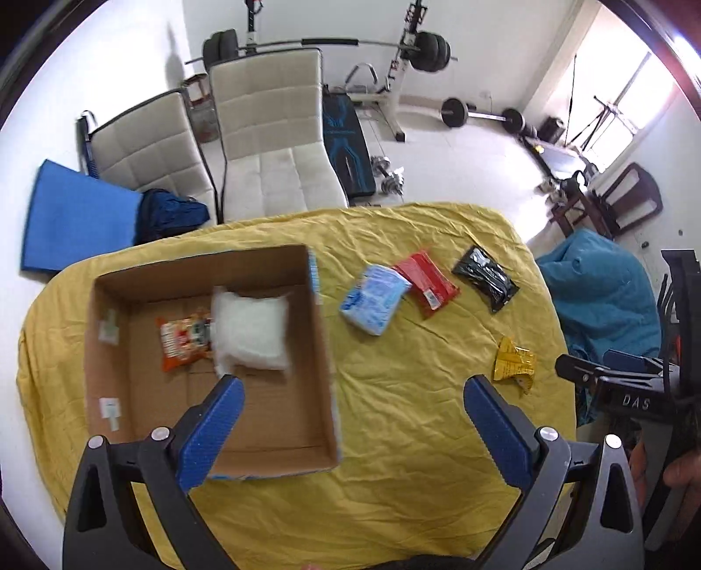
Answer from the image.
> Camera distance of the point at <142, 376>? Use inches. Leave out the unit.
11.9
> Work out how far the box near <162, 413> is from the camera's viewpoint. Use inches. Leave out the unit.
11.5
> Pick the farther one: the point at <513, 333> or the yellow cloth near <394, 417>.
point at <513, 333>
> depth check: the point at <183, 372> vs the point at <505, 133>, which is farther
point at <505, 133>
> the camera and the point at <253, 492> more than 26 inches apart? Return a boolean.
False
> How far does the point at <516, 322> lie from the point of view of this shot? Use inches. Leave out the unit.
16.3
